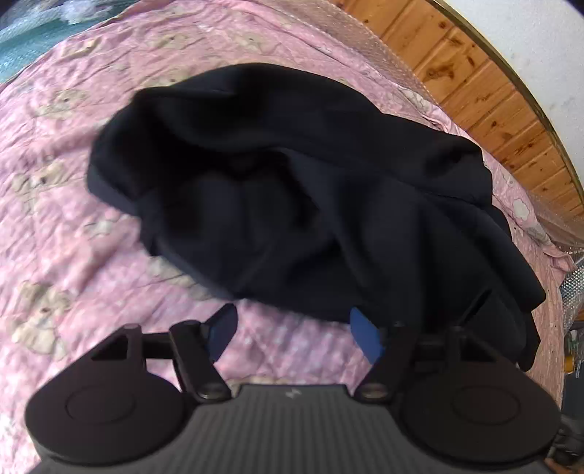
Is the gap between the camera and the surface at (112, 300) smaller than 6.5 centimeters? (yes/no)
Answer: No.
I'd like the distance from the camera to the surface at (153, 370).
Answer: About 15.2 centimeters from the camera.
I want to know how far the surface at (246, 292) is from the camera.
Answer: I'd say 18.0 centimeters.
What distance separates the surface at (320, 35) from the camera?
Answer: It's roughly 37.0 centimeters from the lens.
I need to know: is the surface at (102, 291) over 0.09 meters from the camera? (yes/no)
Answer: Yes.
